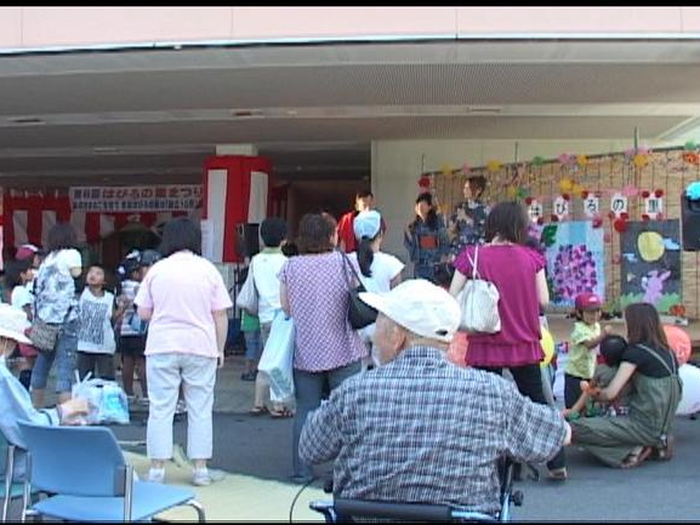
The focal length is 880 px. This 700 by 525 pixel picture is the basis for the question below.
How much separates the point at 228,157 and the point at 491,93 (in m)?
5.05

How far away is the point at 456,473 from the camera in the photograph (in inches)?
87.2

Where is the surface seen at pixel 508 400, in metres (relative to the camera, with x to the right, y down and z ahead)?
(0.42, 0.36, 2.30)

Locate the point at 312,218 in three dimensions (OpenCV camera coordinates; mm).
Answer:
(-202, -234, 4736)

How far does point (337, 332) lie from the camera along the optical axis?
181 inches

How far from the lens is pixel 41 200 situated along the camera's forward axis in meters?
14.2

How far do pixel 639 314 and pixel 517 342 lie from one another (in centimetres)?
113

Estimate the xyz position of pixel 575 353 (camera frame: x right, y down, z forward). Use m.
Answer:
(1.55, 0.63, 6.05)

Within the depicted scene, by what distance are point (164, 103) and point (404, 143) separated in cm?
395

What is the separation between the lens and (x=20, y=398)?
3040 millimetres

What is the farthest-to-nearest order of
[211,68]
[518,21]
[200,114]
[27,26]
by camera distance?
[200,114], [211,68], [518,21], [27,26]

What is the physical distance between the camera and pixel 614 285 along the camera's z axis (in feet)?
32.0

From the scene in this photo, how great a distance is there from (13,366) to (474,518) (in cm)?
557

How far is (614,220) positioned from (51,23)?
7.47 meters

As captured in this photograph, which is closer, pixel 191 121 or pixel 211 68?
pixel 211 68

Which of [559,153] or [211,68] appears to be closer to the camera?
[211,68]

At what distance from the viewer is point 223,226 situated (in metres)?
12.3

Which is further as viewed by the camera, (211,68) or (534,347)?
(211,68)

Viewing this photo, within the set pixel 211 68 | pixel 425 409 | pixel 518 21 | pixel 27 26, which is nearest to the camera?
pixel 425 409

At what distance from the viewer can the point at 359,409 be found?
2291mm

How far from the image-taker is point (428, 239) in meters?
8.95

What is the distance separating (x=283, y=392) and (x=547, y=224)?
6.17 metres

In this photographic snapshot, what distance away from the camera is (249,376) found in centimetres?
891
